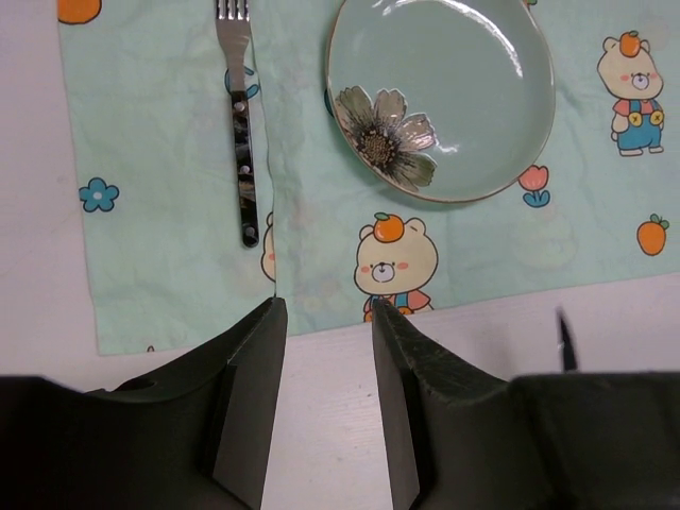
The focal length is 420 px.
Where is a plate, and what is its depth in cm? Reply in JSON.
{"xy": [440, 84], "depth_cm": 34.7}
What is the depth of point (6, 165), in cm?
27.9
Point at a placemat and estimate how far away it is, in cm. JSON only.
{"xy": [589, 217], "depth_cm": 38.5}
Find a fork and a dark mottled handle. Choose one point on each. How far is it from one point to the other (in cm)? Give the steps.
Fork: pixel (232, 18), depth ~ 30.9 cm
Dark mottled handle: pixel (239, 100), depth ~ 30.9 cm
Gap in the image plane ~ 6.3 cm
Depth gap = 30.9 - 30.9 = 0.0 cm
Distance = sqrt(gap in the image plane**2 + depth gap**2) = sqrt(6.3**2 + 0.0**2) = 6.3 cm
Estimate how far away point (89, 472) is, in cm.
4.1
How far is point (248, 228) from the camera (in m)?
0.313
